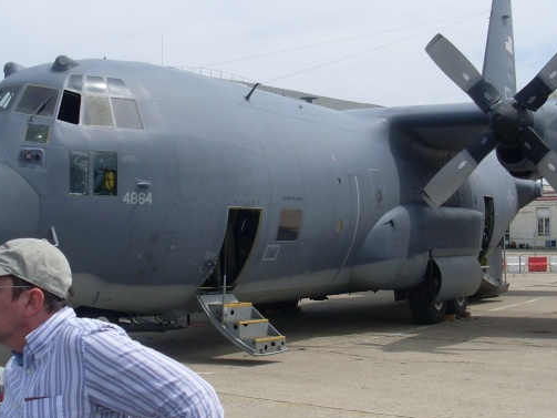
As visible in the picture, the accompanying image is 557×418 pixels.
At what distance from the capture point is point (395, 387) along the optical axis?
32.6 ft

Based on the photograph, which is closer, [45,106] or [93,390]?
[93,390]

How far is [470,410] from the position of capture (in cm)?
858

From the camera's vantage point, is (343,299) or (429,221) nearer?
(429,221)

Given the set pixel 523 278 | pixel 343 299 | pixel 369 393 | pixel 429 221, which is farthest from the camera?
pixel 523 278

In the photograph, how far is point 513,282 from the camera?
30.2 meters

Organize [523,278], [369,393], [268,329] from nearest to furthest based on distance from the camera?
[369,393] → [268,329] → [523,278]

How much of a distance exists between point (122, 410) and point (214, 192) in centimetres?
899

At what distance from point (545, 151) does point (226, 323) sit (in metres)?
6.52

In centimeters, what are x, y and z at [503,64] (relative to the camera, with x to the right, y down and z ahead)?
(474, -304, 1815)

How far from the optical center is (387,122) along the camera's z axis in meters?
16.6

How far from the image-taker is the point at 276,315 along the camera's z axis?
59.9 ft

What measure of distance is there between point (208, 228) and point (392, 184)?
5361 millimetres

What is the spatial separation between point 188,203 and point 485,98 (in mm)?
6395

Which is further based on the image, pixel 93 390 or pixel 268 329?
pixel 268 329

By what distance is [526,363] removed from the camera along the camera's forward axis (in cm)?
1163

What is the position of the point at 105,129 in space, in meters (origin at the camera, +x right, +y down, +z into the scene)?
(-2.14, -0.99, 10.68)

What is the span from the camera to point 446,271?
16.5m

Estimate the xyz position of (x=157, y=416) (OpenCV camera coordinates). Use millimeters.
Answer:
(-358, 613, 2581)

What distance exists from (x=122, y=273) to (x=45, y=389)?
806cm

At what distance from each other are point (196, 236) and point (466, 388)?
3920 mm

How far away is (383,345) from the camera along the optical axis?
45.0ft

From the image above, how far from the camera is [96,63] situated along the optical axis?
11.3 m
